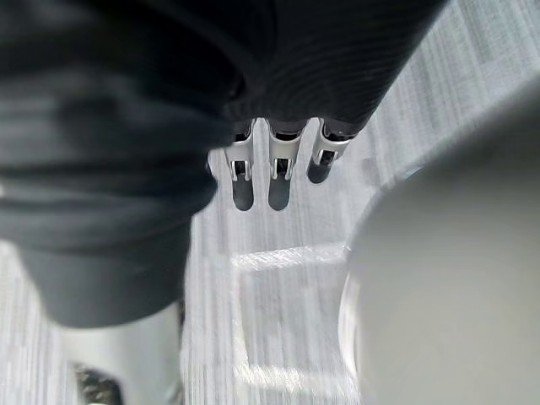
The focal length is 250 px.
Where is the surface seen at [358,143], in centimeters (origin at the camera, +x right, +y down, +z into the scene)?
(22.3, -16.1, 59.9)

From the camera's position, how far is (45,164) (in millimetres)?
38

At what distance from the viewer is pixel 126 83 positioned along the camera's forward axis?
0.037 metres

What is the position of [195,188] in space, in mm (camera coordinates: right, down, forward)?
(-14, -5, 53)

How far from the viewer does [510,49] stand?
486 millimetres

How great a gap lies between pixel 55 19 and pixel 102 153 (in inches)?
0.69

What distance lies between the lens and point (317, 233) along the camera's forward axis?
613 millimetres

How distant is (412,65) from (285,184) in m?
0.591

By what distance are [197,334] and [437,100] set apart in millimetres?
834

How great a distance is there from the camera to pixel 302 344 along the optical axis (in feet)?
1.941

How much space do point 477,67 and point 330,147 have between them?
0.601 m

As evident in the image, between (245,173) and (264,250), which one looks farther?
(264,250)

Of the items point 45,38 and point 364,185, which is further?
point 364,185

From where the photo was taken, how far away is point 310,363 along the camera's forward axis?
22.71 inches

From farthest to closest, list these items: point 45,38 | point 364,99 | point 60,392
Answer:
1. point 60,392
2. point 364,99
3. point 45,38

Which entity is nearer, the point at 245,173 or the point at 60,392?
the point at 245,173

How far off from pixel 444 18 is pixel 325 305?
689 millimetres

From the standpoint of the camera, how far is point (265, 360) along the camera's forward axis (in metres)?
0.627

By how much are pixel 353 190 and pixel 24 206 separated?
1.984 ft

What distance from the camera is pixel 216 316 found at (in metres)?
0.713

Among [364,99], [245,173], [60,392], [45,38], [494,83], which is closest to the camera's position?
[45,38]

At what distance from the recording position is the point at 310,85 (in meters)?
0.061

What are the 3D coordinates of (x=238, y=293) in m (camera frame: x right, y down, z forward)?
(-0.067, 0.219, 0.691)
